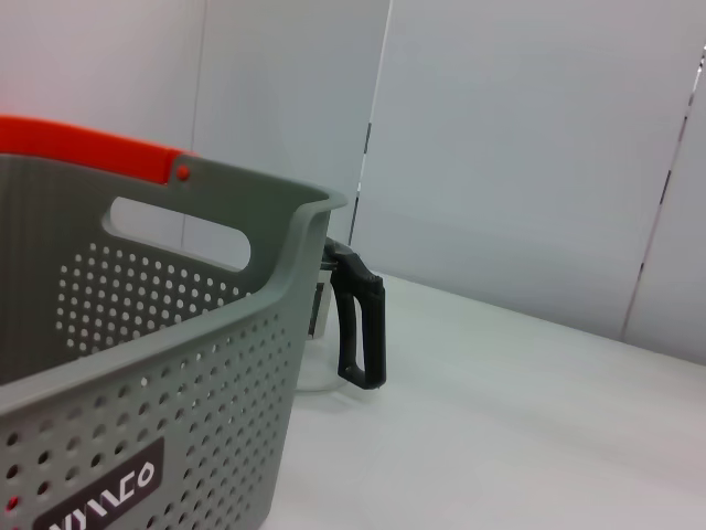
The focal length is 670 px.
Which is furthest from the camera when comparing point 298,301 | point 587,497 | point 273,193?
point 587,497

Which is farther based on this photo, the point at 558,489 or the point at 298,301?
the point at 558,489

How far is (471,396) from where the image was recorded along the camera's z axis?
0.612 metres

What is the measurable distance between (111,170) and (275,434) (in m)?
0.203

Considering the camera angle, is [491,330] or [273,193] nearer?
[273,193]

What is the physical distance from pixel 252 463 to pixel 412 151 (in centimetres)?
65.3

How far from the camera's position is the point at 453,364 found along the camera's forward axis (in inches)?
26.73

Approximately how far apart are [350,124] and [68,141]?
1.617 feet

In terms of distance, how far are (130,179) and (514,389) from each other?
407mm

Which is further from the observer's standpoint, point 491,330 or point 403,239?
point 403,239

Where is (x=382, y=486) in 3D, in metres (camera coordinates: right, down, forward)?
(0.024, 0.145, 0.450)

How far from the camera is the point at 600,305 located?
2.856 feet

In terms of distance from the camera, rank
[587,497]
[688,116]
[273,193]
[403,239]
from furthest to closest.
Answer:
[403,239]
[688,116]
[587,497]
[273,193]

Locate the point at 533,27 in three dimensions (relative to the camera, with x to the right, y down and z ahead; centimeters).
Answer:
(23.0, -29.6, 82.9)

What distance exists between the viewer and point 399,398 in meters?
0.584

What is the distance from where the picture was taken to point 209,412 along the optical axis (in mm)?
277

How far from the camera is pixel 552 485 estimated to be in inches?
19.32

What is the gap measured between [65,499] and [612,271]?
77.7 cm

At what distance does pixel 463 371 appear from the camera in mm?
667

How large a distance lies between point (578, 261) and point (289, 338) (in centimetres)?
62.7

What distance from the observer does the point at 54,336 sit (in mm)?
466

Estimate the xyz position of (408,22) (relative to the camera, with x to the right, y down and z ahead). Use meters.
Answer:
(0.082, -0.322, 0.881)

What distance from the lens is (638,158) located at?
819 mm
